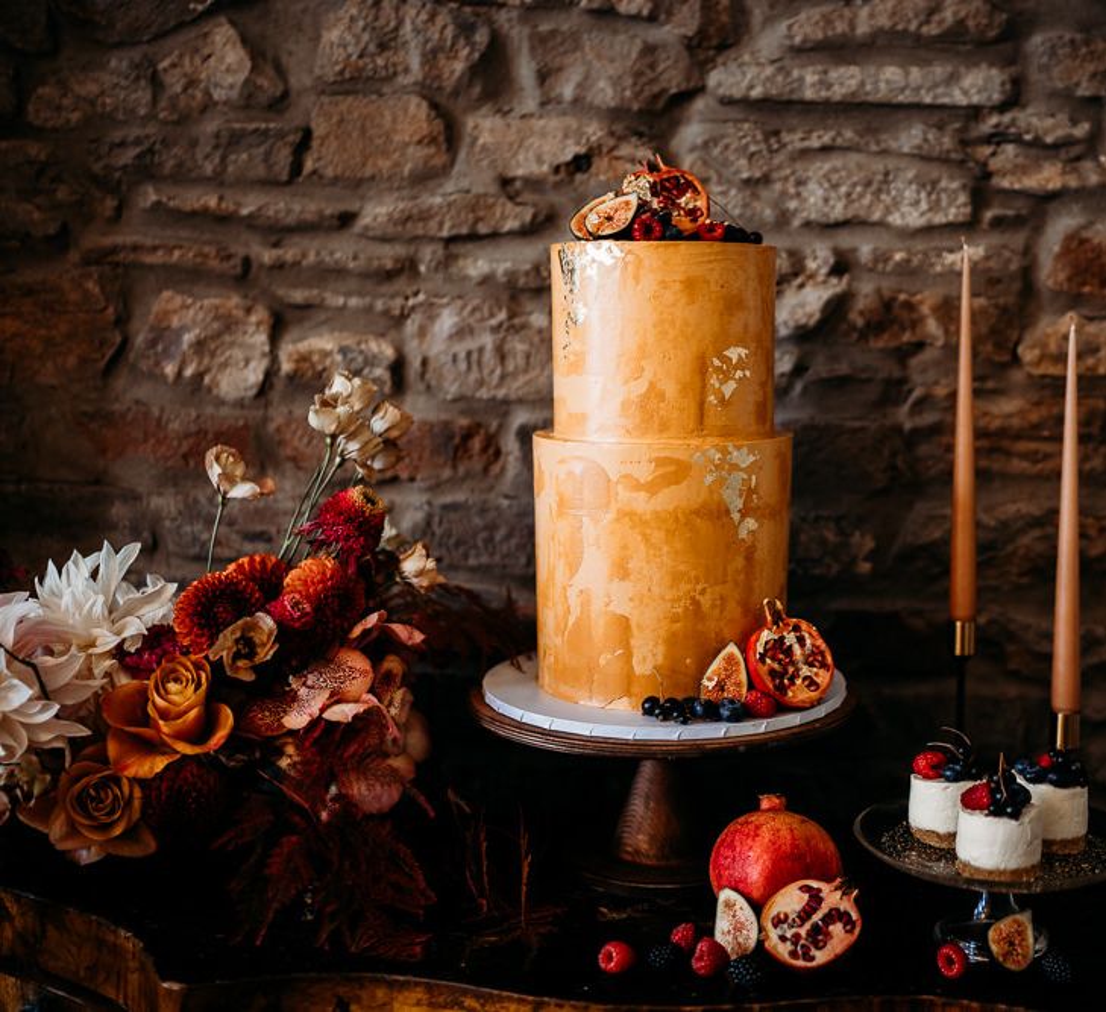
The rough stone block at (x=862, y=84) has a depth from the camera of 4.8 feet.
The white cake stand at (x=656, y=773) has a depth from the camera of 4.3 feet.
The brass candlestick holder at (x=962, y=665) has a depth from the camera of 4.5 feet.
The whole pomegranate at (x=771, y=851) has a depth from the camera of 3.9 feet.
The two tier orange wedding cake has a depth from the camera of 4.1 feet.
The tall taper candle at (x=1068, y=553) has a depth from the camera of 4.1 feet.
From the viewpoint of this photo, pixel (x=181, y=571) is 5.2 feet away.
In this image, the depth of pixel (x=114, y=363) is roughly 5.1 feet.
